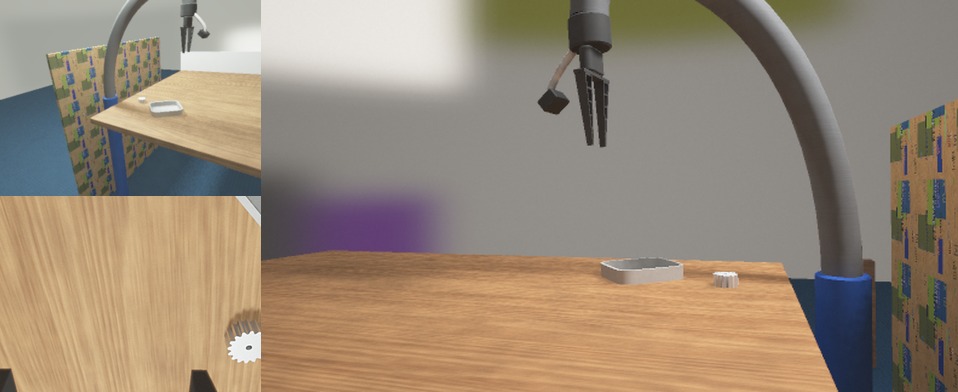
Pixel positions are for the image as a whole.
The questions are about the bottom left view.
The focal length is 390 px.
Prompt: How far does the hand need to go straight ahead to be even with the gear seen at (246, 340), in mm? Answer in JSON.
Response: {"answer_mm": 240}

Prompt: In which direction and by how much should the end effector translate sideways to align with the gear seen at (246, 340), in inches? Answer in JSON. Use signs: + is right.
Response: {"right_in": 5}

